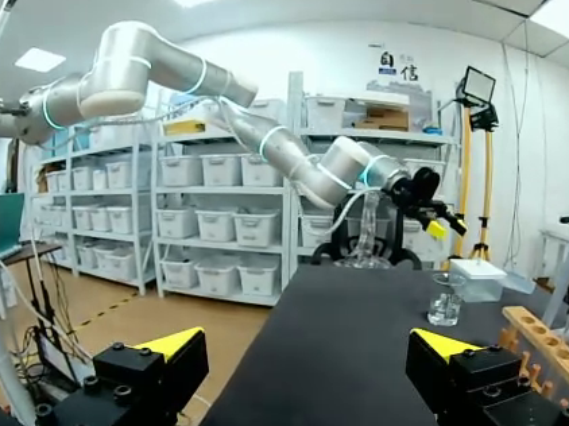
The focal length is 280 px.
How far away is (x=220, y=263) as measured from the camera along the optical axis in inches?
87.38

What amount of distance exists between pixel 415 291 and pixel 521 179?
2.383m

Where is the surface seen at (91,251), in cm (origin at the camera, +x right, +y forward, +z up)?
(-208.4, 251.8, -36.4)

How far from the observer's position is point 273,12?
2197 mm

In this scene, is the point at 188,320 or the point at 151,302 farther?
the point at 151,302

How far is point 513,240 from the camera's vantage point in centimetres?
201.1

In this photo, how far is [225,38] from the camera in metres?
2.505

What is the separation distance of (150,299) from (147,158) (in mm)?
1281

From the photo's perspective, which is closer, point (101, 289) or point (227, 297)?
point (227, 297)

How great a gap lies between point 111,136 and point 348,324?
2804 millimetres

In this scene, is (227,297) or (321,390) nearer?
(321,390)

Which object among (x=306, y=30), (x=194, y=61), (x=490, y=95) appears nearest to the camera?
(x=194, y=61)

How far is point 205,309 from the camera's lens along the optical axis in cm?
210.3

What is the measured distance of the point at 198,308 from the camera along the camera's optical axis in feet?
6.967

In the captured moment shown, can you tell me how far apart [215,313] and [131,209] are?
1216 mm

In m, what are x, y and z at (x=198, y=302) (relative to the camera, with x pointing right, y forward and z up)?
(-0.726, 2.222, -0.734)

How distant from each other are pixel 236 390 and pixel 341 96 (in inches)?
75.14

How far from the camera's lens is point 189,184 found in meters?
2.114

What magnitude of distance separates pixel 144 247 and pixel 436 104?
2.945m

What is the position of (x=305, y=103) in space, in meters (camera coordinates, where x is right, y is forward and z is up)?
(0.136, 1.898, 0.775)

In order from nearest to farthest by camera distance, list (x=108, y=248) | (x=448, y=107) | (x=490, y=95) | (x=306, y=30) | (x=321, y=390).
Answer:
(x=321, y=390) → (x=490, y=95) → (x=448, y=107) → (x=306, y=30) → (x=108, y=248)

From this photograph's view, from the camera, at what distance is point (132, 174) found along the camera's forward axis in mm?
2195

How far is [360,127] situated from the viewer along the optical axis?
186.7 cm
